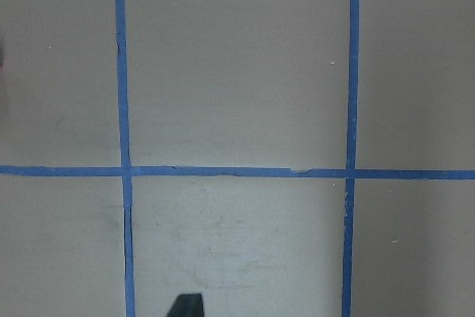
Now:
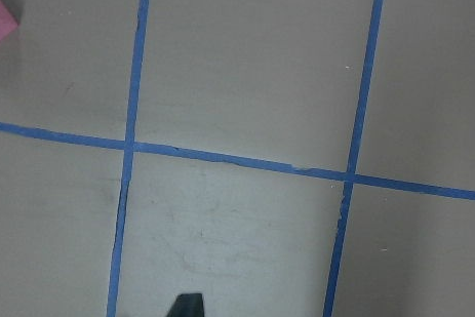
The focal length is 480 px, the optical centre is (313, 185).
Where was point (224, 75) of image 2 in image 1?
[210, 88]
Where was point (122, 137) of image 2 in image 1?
[118, 164]
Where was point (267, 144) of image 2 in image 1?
[262, 151]
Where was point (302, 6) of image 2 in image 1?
[278, 7]
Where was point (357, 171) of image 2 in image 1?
[357, 166]
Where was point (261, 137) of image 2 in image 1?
[255, 145]
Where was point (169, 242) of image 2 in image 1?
[179, 261]
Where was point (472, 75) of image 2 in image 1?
[461, 53]
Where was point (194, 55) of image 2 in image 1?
[178, 72]
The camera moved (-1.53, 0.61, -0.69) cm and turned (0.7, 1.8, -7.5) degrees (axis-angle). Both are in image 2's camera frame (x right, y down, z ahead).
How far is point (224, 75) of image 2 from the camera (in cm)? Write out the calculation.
Same point in image 1: (210, 88)
Lens distortion: small
Without the rotation = (210, 88) rotated by (-0.7, -1.8, 7.5) degrees = (208, 80)
Shift in x = 208 − 224 = -16 px
Pixels from centre = 208 − 313 = -105 px
Depth = (focal length × move right − pixels from centre × move ahead) / shift = (480 × (-1.53) − (-105) × (-0.69)) / (-16) = (-734.4 − 72.45) / (-16) = -806.85 / (-16) = 50.4 cm
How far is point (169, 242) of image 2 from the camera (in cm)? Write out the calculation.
Same point in image 1: (179, 261)
Lens distortion: small
Without the rotation = (179, 261) rotated by (-0.7, -1.8, 7.5) degrees = (153, 248)
Shift in x = 153 − 169 = -16 px
Pixels from centre = 153 − 313 = -160 px
Depth = (focal length × move right − pixels from centre × move ahead) / shift = (480 × (-1.53) − (-160) × (-0.69)) / (-16) = (-734.4 − 110.4) / (-16) = -844.8 / (-16) = 52.8 cm
